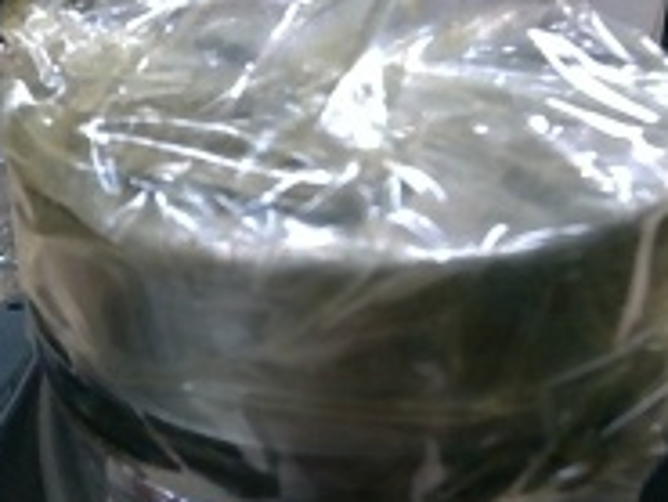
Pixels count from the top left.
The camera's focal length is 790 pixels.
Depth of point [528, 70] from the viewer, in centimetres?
About 8 centimetres

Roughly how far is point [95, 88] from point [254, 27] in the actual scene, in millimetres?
About 21 millimetres

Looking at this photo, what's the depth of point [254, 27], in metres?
About 0.09 metres

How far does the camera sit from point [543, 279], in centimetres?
About 6 centimetres

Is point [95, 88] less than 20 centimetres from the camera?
Yes

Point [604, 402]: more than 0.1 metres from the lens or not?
No

